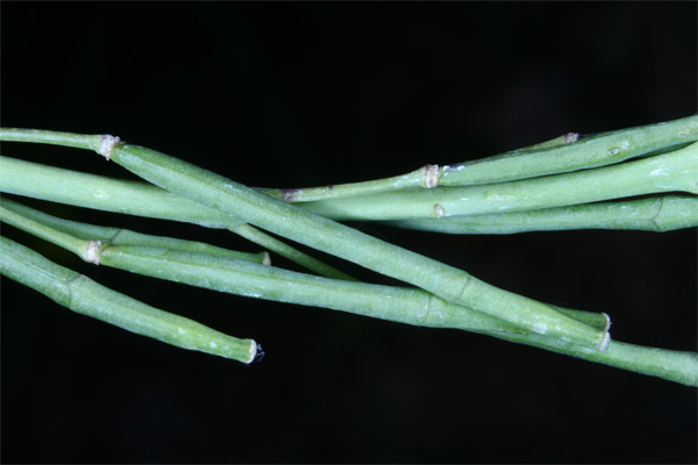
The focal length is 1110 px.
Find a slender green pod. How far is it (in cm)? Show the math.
Pixel: (349, 244)
Endpoints: (105, 150), (607, 342)
Apparent size = √((607 − 105)² + (342 − 150)²) = 537 px
Physical size ≈ 5.0 cm
Depth = focal length × physical size / apparent size = 1110 × 5.0 / 537 = 10.3 cm
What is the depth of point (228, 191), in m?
0.102
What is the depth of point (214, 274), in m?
0.104
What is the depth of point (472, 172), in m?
0.103
